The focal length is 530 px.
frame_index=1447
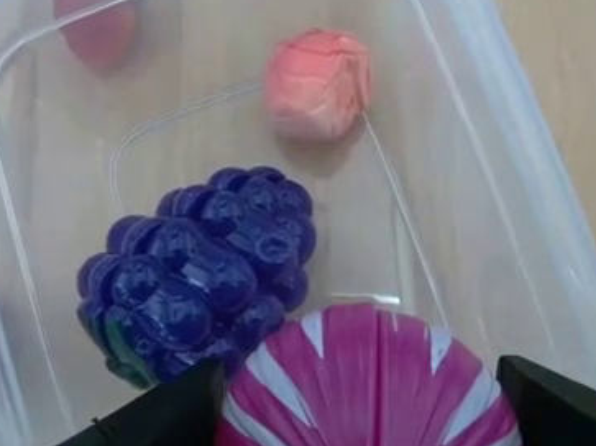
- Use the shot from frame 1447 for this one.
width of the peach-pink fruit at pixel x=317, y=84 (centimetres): 2.8
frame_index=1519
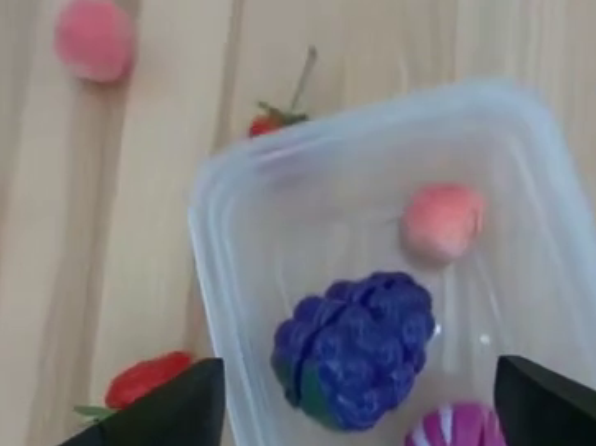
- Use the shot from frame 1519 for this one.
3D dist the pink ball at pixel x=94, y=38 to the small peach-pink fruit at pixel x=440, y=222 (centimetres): 15.7
